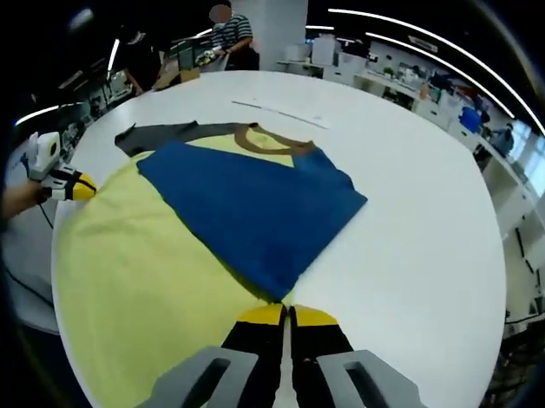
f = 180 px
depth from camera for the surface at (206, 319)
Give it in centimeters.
Looks like 11.2 cm.
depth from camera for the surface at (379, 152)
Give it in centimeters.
Looks like 25.4 cm.
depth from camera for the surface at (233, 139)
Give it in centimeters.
Looks like 27.1 cm.
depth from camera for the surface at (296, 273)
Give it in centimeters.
Looks like 13.3 cm.
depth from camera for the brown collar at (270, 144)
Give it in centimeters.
Looks like 25.6 cm.
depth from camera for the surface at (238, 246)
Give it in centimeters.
Looks like 15.0 cm.
